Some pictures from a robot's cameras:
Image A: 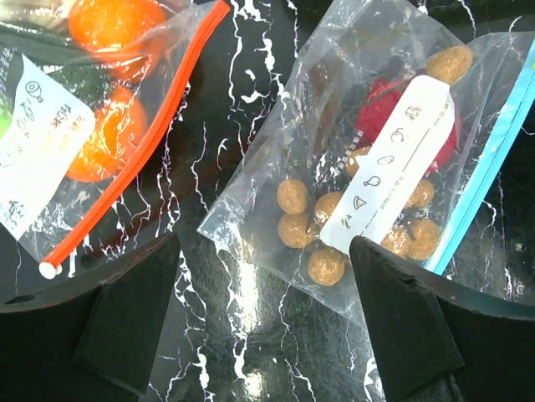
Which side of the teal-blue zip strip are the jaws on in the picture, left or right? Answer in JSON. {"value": "left"}
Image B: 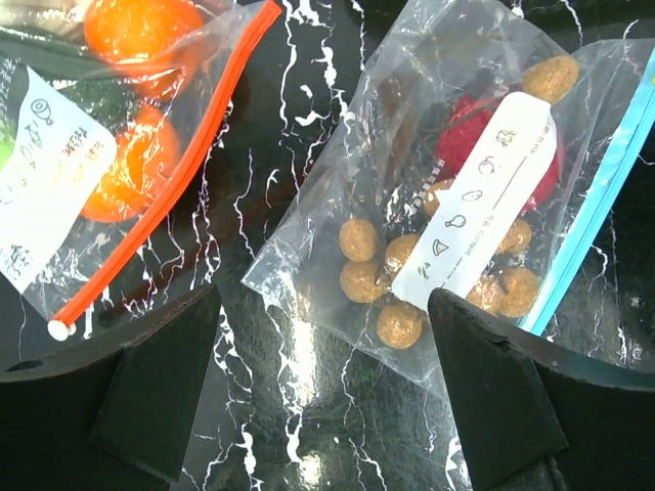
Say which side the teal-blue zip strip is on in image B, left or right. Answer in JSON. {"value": "right"}
